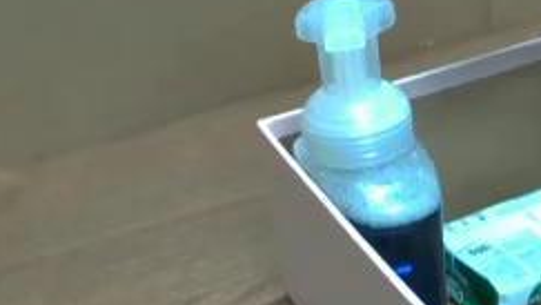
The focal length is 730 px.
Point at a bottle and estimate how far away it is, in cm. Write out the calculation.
Position in the image: (361, 156)
Edges: (312, 176), (422, 147)
Apparent size = sqrt((422 - 312)**2 + (176 - 147)**2) = 114 px
True size ~ 4.3 cm
Distance from the camera = focal length * true size / apparent size = 730 * 4.3 / 114 = 27.5 cm
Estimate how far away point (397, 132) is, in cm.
26.9
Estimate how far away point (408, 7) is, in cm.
61.3
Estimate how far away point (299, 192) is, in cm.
30.1
